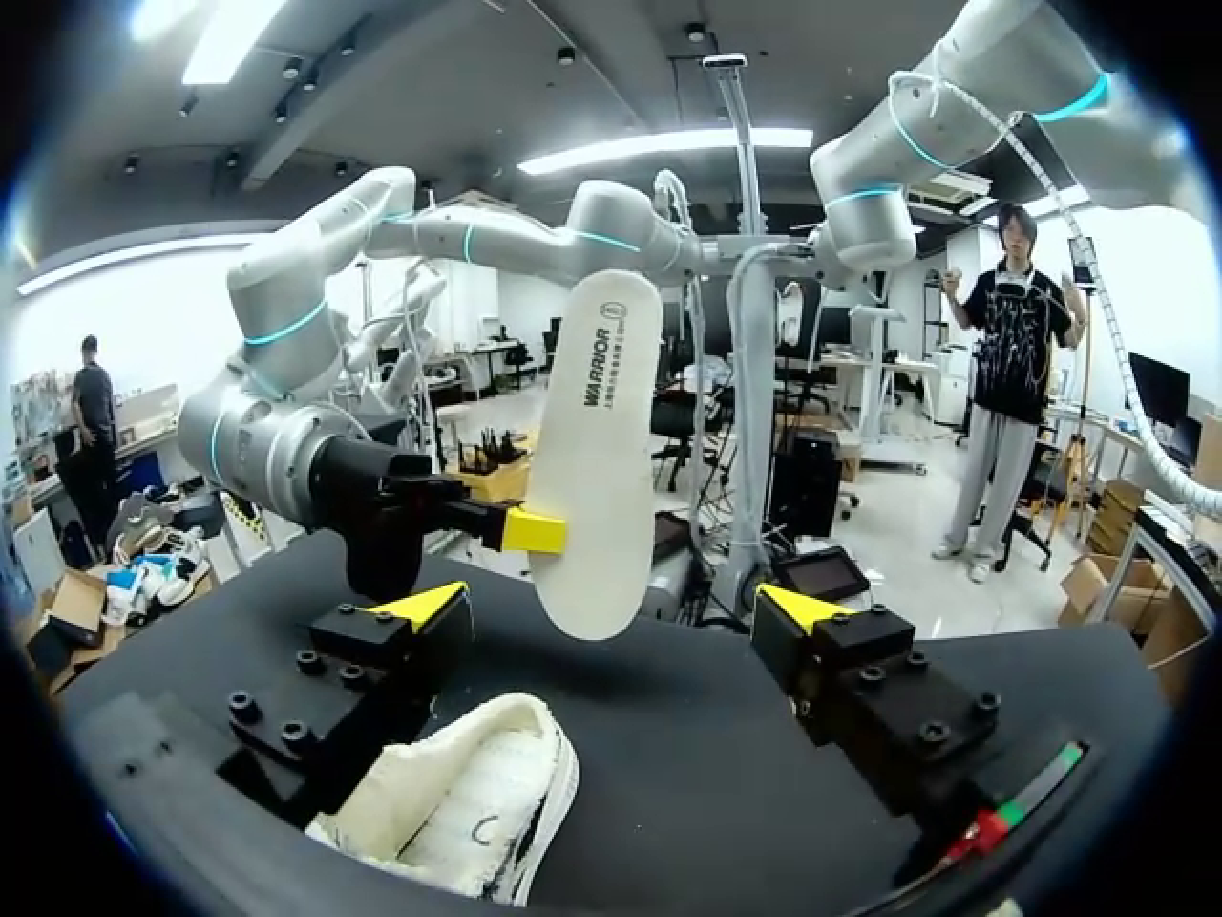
I'm curious how wide the insole at pixel (x=596, y=480) is. Tell me briefly.
=> Probably around 7.3 centimetres.
So how far away from us is the insole at pixel (x=596, y=480) in this picture? Tell me briefly.
=> Close to 25.4 centimetres.
